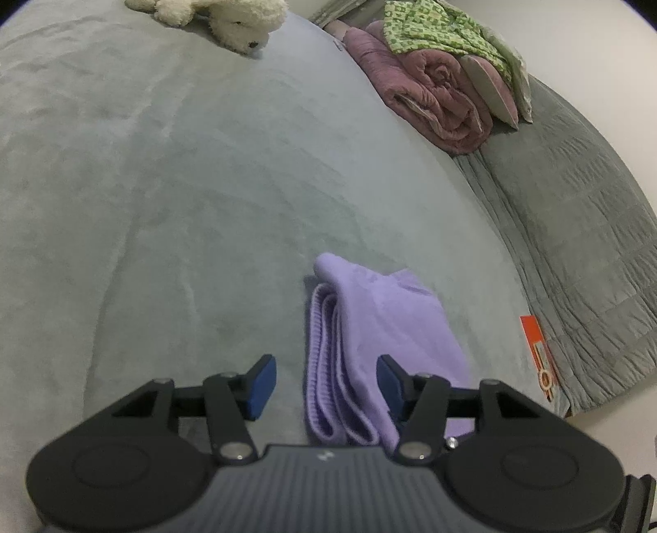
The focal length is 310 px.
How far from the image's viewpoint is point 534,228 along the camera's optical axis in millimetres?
859

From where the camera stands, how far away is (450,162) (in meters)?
1.022

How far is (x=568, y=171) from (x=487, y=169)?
0.338 meters

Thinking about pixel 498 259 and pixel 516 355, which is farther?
pixel 498 259

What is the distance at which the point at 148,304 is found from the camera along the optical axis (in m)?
0.138

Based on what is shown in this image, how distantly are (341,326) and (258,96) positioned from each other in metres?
0.304

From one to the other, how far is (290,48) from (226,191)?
0.572m

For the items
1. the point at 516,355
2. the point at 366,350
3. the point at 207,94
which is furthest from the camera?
the point at 516,355

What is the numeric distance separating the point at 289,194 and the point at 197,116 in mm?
116

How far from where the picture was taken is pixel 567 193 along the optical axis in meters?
0.801

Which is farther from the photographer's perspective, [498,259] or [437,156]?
[437,156]

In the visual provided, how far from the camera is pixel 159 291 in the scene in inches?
5.74

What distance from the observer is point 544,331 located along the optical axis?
74.4cm

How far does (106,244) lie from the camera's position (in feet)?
0.435

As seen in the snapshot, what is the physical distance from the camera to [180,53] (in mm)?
255

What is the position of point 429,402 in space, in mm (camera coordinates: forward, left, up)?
(78, -29, -31)

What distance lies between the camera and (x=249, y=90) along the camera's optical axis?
313mm

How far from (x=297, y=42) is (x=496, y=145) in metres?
0.853

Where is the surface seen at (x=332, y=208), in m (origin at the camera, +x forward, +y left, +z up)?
(0.301, -0.006, 0.081)

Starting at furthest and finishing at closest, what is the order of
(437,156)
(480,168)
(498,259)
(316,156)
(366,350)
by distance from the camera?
1. (480,168)
2. (437,156)
3. (498,259)
4. (316,156)
5. (366,350)

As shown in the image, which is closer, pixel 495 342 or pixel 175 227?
pixel 175 227

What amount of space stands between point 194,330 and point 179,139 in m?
0.155

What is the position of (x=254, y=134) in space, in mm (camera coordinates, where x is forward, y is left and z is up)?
(273, 71, 154)
